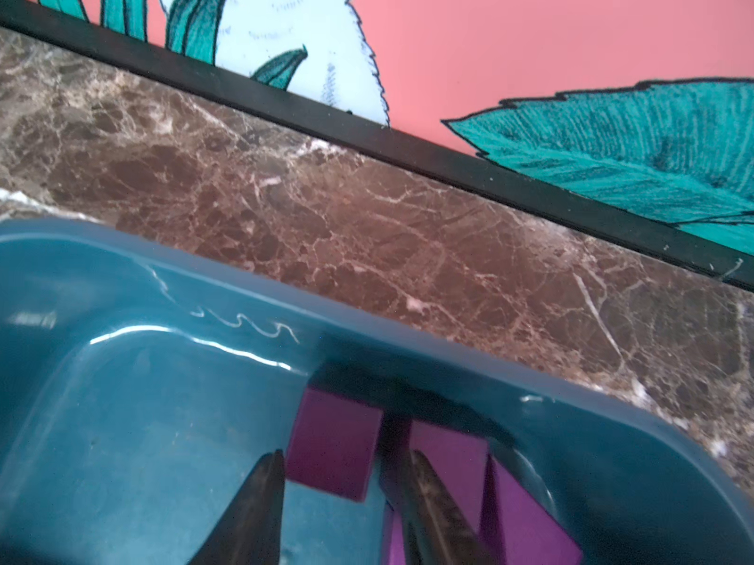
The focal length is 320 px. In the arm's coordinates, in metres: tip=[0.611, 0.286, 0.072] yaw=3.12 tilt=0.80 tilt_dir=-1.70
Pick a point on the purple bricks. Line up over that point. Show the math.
Purple bricks: at (332, 425)
Where the gripper would land: (335, 465)
Error right in the picture ≈ -0.001 m
Error up in the picture ≈ 0.011 m
Picture right, in the arm's axes = (cos(yaw), sin(yaw)) = (cos(3.12), sin(3.12)) = (-1.000, 0.022)
Picture up, in the arm's axes = (-sin(yaw), cos(yaw)) = (-0.022, -1.000)
Move = error right × picture right + error up × picture up = -0.001 × (-1.000, 0.022) + 0.011 × (-0.022, -1.000) = (0.001, -0.011) m
Goal = tip + move = (0.611, 0.286) + (0.001, -0.011) = (0.612, 0.275) m
Distance to move = √(0.001² + (-0.011)²) = 0.011 m
Already lined up (within 0.02 m)? 0.011 < 0.02, so yes
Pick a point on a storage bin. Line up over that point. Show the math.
Storage bin: at (85, 391)
Where the gripper would land: (335, 465)
Error right in the picture ≈ -0.100 m
Error up in the picture ≈ 0.022 m
Picture right, in the arm's axes = (cos(yaw), sin(yaw)) = (cos(3.12), sin(3.12)) = (-1.000, 0.022)
Picture up, in the arm's axes = (-sin(yaw), cos(yaw)) = (-0.022, -1.000)
Move = error right × picture right + error up × picture up = -0.100 × (-1.000, 0.022) + 0.022 × (-0.022, -1.000) = (0.100, -0.024) m
Goal = tip + move = (0.611, 0.286) + (0.100, -0.024) = (0.711, 0.262) m
Distance to move = √(0.100² + (-0.024)²) = 0.103 m
Already lined up (within 0.02 m)? 0.103 ≥ 0.02, so no
